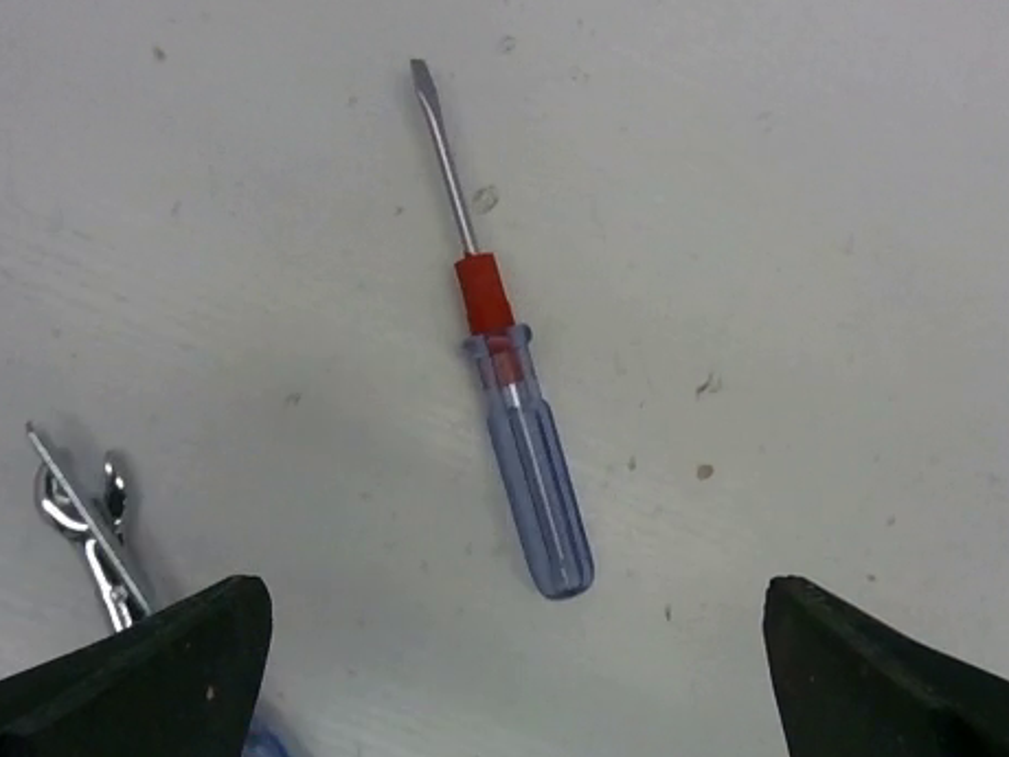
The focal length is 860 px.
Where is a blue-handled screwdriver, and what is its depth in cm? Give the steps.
Location: (525, 435)
Edges: (420, 60), (568, 595)
Size in pixels = sqrt((568 - 420)^2 + (595 - 60)^2) = 555 px
True size: about 15.4 cm
Depth = focal length * true size / size in pixels = 860 * 15.4 / 555 = 23.9 cm
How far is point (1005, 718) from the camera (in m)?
0.083
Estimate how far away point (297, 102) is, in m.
0.229
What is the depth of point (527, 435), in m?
0.236
